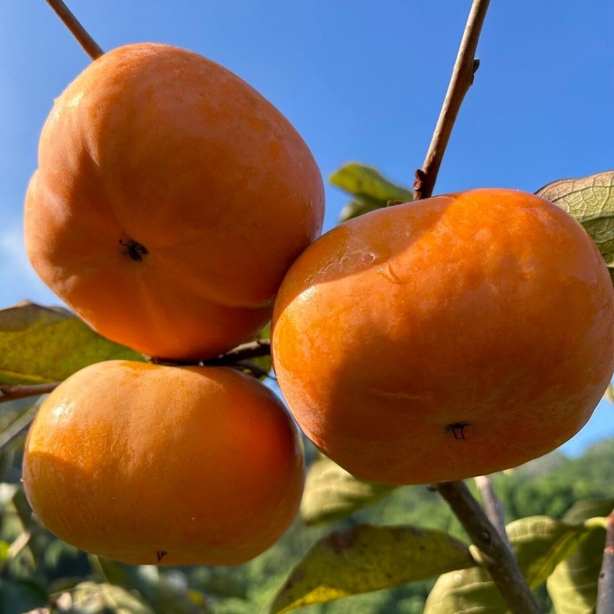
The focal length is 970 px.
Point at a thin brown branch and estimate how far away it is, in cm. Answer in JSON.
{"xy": [491, 505], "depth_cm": 30.0}
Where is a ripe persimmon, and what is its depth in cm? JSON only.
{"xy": [170, 201], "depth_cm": 22.5}
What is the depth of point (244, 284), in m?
0.24
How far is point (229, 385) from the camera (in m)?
0.25
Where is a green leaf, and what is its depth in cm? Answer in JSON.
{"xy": [335, 492], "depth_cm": 32.8}
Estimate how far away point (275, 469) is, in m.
0.24
